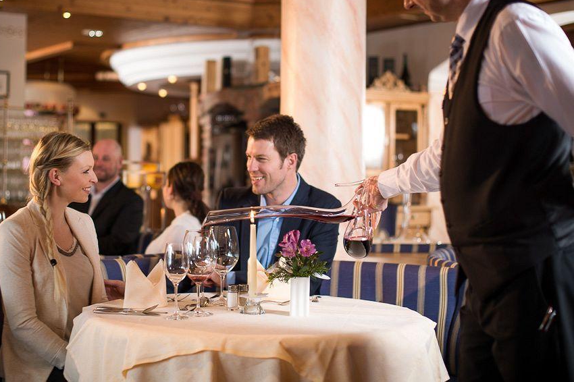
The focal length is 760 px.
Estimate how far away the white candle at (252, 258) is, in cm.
256.4
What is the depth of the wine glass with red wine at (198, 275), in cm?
238.5
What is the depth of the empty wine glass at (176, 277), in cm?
236.5
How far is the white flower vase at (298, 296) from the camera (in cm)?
234.8
